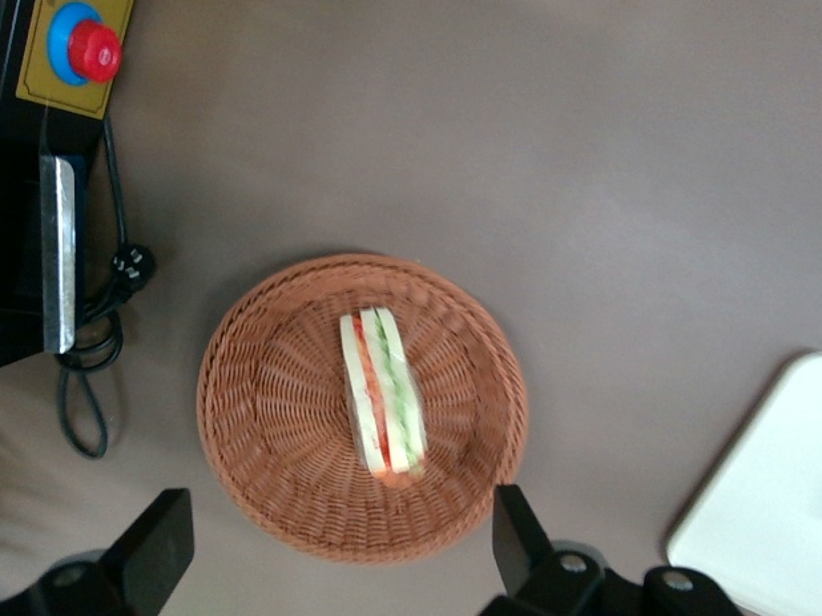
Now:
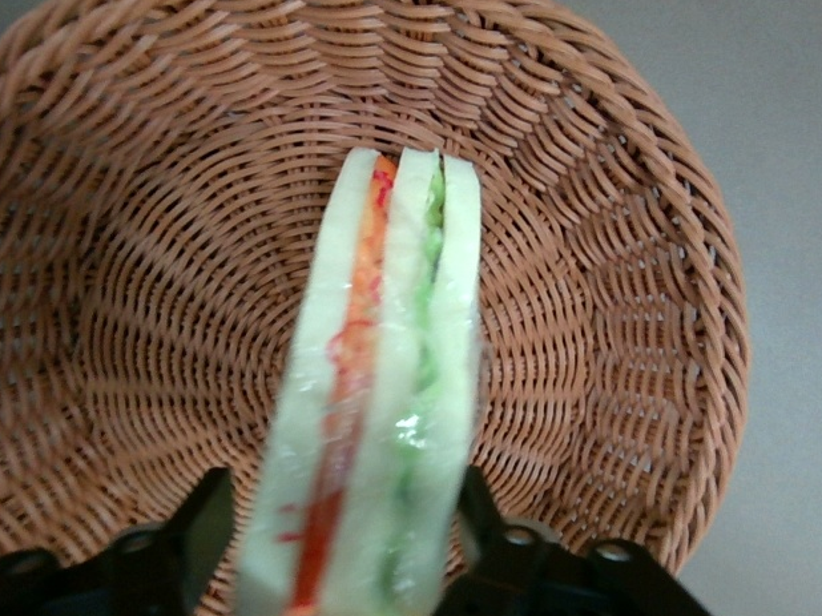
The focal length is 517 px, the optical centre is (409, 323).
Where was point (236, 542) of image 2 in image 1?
[341, 485]
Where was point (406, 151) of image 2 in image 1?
[361, 311]
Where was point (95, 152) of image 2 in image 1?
[250, 344]
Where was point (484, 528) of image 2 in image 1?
on the gripper
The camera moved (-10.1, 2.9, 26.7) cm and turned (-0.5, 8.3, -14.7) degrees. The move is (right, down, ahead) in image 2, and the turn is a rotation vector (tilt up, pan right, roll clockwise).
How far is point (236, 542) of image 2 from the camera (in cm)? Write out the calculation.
In image 1: (341, 485)
Lens distortion: small
Corrected for the turn = (341, 485) rotated by (0.5, -8.3, 14.7) degrees = (224, 453)
Disparity in y = 453 - 542 = -89 px
Pixels from centre = 453 - 323 = 130 px
Depth = (focal length × move down - pixels from centre × move ahead) / disparity = (517 × 2.9 - 130 × 26.7) / (-89) = (1499.3 - 3471) / (-89) = -1971.7 / (-89) = 22.2 cm
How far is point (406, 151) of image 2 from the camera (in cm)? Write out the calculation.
In image 1: (361, 311)
Lens distortion: small
Corrected for the turn = (361, 311) rotated by (0.5, -8.3, 14.7) degrees = (290, 284)
Disparity in y = 284 - 151 = 133 px
Pixels from centre = 284 - 323 = -39 px
Depth = (focal length × move down - pixels from centre × move ahead) / disparity = (517 × 2.9 - (-39) × 26.7) / 133 = (1499.3 - (-1041.3)) / 133 = 2540.6 / 133 = 19.1 cm
